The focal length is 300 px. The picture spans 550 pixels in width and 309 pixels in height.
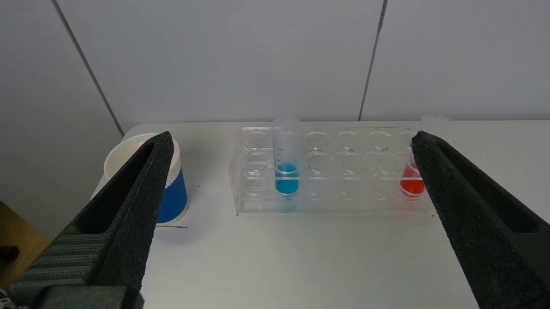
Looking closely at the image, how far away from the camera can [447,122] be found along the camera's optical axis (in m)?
0.503

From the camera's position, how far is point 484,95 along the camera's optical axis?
0.470 meters

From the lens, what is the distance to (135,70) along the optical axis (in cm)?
43.8

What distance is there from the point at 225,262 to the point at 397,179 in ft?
0.725

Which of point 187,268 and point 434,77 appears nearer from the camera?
point 187,268

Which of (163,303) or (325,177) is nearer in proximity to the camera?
(163,303)

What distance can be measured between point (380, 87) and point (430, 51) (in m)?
0.080

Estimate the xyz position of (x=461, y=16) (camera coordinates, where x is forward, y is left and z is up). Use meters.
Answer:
(0.381, -0.234, 0.173)

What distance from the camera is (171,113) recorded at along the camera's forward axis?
49.8cm

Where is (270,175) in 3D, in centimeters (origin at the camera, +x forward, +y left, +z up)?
(38.3, 0.6, -2.7)

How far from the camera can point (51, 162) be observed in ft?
2.053

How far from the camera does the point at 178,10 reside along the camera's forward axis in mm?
374

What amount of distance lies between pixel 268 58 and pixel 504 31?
30.9 centimetres

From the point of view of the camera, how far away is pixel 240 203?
38.9cm

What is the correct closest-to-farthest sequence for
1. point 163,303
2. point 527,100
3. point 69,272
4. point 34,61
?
point 69,272 < point 163,303 < point 34,61 < point 527,100

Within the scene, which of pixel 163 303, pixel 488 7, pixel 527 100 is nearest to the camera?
pixel 163 303

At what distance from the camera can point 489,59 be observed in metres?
0.425

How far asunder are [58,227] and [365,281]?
86.7 cm

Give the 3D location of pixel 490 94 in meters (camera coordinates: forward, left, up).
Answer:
(0.467, -0.330, 0.092)

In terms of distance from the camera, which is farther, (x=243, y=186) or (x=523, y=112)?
(x=523, y=112)

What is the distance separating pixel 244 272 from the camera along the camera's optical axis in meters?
0.335

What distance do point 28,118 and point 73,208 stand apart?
0.301 meters

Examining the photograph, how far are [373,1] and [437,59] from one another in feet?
0.434
